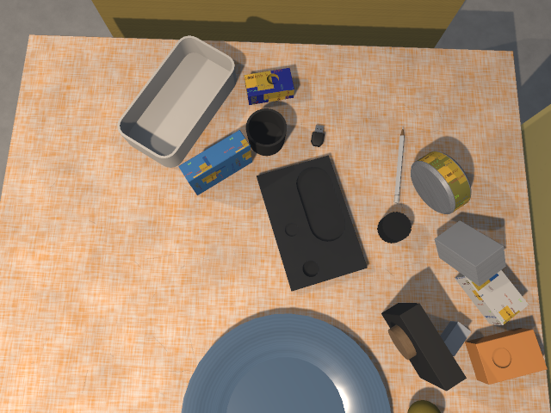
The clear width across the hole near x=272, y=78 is 1.8 cm.
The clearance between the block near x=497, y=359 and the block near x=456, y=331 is 1.0 cm.
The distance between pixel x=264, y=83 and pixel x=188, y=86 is 12.1 cm.
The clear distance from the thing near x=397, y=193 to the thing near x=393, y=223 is 1.9 cm.
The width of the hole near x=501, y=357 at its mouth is 2.5 cm.
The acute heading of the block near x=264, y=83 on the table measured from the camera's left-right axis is 11°.
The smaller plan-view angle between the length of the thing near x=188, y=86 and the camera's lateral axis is 58°.
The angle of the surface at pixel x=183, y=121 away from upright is 90°.
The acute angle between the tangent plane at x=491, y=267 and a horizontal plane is 46°.
